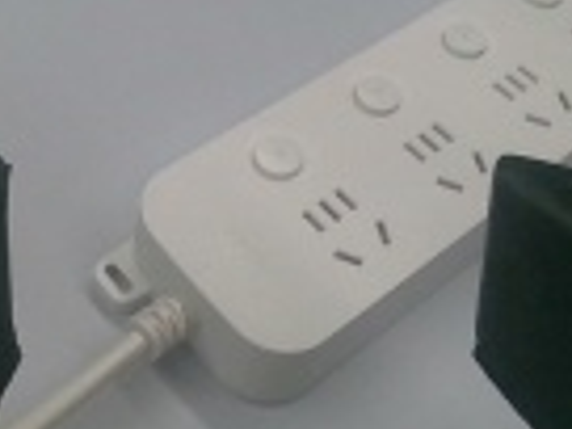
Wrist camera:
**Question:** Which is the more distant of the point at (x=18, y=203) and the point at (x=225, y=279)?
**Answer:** The point at (x=18, y=203)

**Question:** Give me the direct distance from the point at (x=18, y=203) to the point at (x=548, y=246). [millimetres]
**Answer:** 218 mm

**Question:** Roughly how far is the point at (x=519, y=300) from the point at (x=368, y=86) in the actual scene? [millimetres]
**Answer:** 198 mm

